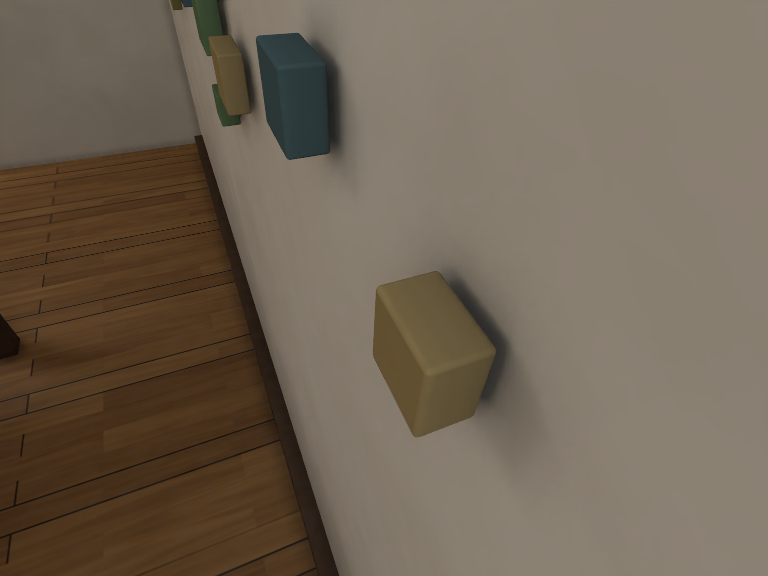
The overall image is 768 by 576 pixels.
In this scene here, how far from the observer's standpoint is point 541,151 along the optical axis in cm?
10.1

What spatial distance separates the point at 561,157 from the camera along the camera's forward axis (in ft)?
0.314

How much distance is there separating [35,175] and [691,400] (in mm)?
2813

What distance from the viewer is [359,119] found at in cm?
20.0

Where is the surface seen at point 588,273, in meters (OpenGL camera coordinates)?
(0.043, 0.003, -0.097)

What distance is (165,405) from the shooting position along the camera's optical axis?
1380mm

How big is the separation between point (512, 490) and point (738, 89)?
0.131 meters

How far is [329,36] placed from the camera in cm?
21.0

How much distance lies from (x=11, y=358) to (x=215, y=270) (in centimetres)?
69.4

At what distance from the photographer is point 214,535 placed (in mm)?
1134

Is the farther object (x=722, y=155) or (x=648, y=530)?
(x=648, y=530)

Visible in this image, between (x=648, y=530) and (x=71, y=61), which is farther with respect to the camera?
(x=71, y=61)

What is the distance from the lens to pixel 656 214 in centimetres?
7.9

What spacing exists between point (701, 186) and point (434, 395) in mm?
83

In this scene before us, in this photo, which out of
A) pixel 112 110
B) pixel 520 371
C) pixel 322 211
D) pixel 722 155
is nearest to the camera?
pixel 722 155

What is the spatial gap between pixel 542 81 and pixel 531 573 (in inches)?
5.99

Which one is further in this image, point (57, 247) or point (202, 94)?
point (57, 247)

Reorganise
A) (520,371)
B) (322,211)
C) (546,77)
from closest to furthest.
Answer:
(546,77), (520,371), (322,211)

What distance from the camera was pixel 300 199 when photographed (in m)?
0.367

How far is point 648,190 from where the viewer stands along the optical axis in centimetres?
7.9

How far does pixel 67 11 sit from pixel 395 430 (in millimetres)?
2490

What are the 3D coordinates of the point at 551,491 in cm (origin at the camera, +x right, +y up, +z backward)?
(4.8, -5.8, -13.1)

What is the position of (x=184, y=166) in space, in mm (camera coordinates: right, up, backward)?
(-1018, 620, -2344)
